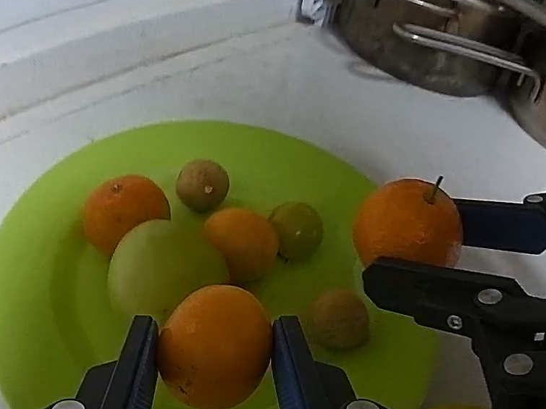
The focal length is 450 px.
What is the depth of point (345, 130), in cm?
32.3
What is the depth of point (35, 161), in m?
0.274
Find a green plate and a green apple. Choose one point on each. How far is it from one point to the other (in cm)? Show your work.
Green plate: pixel (32, 274), depth ≈ 19.6 cm
Green apple: pixel (164, 268), depth ≈ 16.6 cm
Offset in the image plane ≈ 6.7 cm
Depth offset = 19.6 - 16.6 = 3.0 cm
Straight-line distance = sqrt(offset in the image plane^2 + depth offset^2) = sqrt(6.7^2 + 3.0^2) = 7.3 cm
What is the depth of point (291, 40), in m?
0.430
